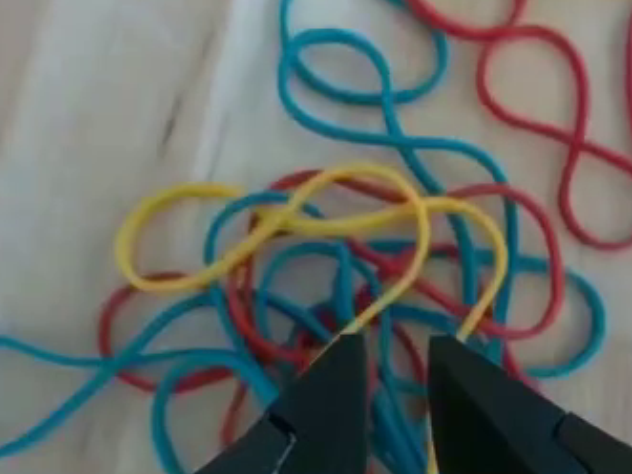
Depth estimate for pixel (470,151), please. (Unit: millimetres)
149 mm
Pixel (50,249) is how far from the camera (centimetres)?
14 cm
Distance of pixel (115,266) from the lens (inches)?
6 in
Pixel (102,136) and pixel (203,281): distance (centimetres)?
5 cm
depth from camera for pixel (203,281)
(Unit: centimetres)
13 cm
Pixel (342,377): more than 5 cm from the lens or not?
Yes
